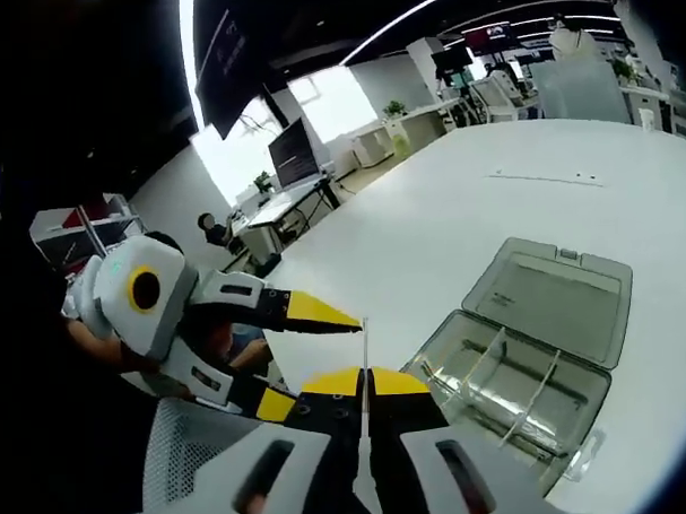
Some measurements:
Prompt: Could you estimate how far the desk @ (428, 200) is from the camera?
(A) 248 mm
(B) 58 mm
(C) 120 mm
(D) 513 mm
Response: (D)

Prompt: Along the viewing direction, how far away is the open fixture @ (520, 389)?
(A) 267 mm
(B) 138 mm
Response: (B)

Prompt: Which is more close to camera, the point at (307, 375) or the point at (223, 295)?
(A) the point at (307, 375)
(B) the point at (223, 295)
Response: (B)

